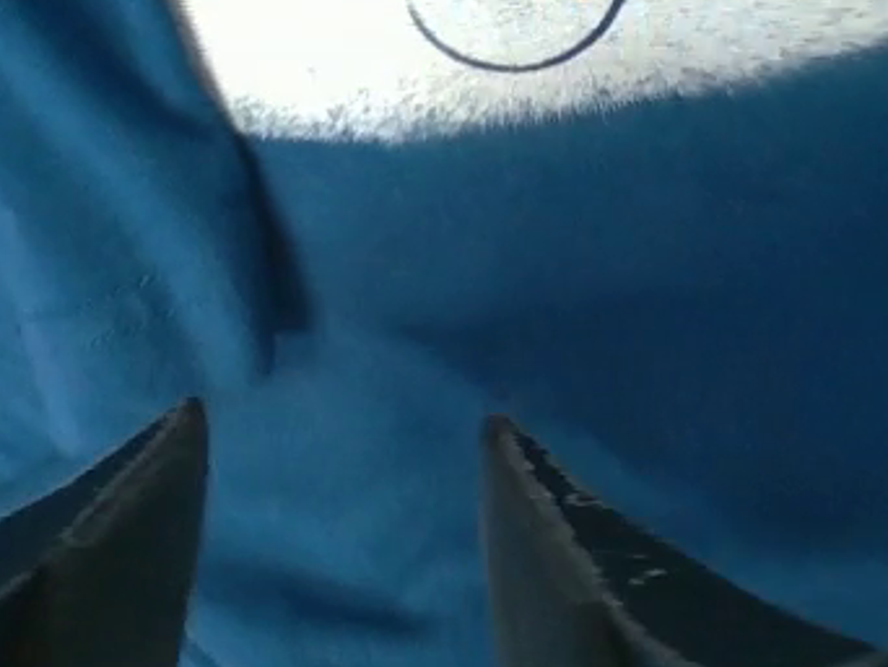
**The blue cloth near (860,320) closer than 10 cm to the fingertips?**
yes

